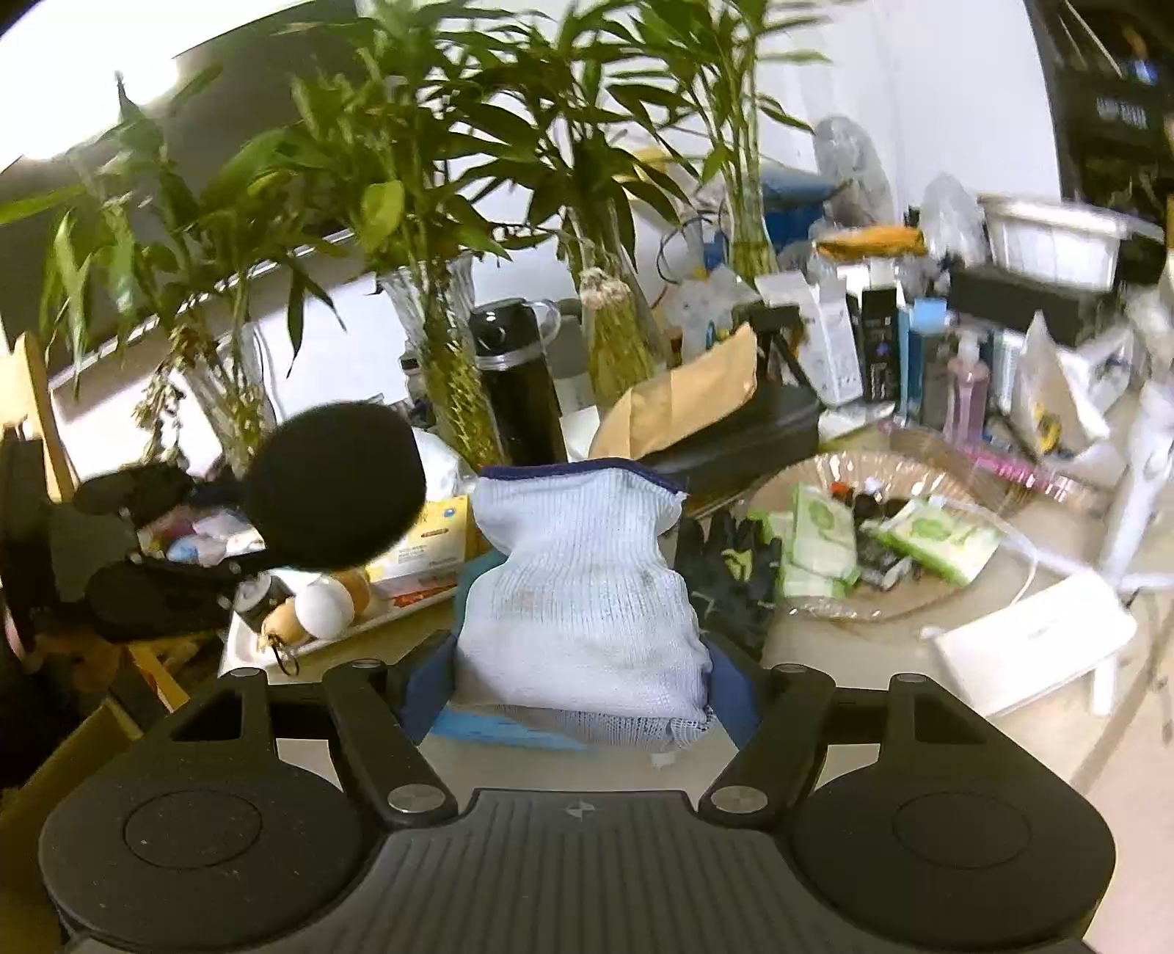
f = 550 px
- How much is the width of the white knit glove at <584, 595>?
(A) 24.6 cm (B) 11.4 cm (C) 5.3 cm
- (C) 5.3 cm
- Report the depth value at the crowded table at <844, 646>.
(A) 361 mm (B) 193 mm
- (A) 361 mm
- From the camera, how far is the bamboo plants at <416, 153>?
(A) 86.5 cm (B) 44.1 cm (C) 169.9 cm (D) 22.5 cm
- (B) 44.1 cm
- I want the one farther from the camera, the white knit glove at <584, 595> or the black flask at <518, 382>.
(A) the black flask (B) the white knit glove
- (A) the black flask
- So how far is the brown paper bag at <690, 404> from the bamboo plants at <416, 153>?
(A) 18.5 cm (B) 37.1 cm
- (B) 37.1 cm
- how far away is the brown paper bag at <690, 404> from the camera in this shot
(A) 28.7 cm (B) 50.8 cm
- (B) 50.8 cm
